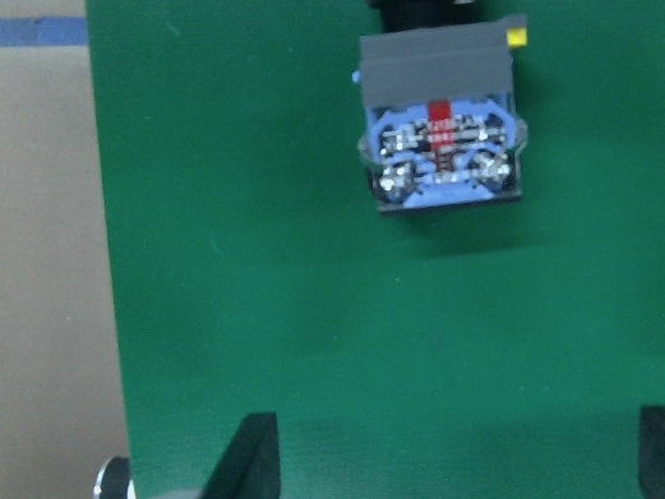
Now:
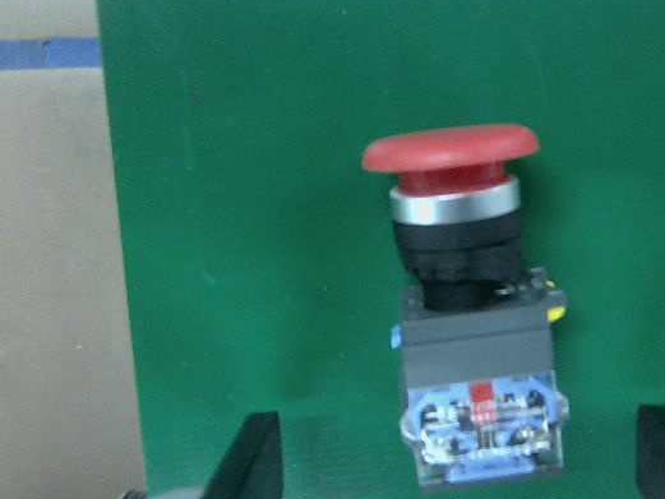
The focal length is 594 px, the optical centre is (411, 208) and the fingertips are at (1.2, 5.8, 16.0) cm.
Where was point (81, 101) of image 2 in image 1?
[71, 79]
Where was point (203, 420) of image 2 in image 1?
[191, 400]
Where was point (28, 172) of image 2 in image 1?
[20, 148]
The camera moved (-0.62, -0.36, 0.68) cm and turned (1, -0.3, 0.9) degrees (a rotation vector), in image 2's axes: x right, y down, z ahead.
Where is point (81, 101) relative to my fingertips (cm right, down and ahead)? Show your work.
Match in image 1: (71, 79)
Lens distortion: small
Corrected for the turn = (71, 79) rotated by (-1, 0.3, -0.9) degrees = (74, 95)
Shift in x = 74 - 81 = -7 px, too small to triangulate
Depth by eye: about 21.0 cm
Right of the camera = (x - centre x) * depth / focal length = (81 - 411) * 21.0 / 594 = -11.7 cm
Down from the camera = (y - centre y) * depth / focal length = (101 - 208) * 21.0 / 594 = -3.8 cm
Offset = (right, down, depth) - fingertips = (-11.7, -3.8, 21.0) - (1.2, 5.8, 16.0) = (-12.9, -9.6, 5.0) cm
Would closing now pinch that exact spot? no
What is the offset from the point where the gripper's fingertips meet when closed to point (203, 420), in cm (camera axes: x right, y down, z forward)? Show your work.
Match in image 1: (191, 400)
Lens distortion: small
Corrected for the turn = (191, 400) rotated by (-1, 0.3, -0.9) degrees = (196, 415)
Shift in x = 196 - 203 = -7 px, too small to triangulate
Depth by eye: about 15.0 cm
Right of the camera = (x - centre x) * depth / focal length = (203 - 411) * 15.0 / 594 = -5.3 cm
Down from the camera = (y - centre y) * depth / focal length = (420 - 208) * 15.0 / 594 = 5.4 cm
Offset = (right, down, depth) - fingertips = (-5.3, 5.4, 15.0) - (1.2, 5.8, 16.0) = (-6.5, -0.4, -1.0) cm
Would closing now pinch that exact spot? no
